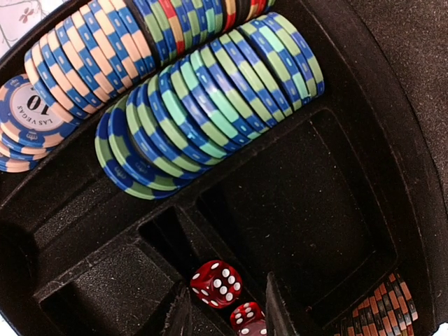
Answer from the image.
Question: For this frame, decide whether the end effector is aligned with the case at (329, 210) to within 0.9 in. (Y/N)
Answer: N

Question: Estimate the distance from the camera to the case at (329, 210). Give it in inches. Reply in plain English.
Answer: I'd estimate 4 in.

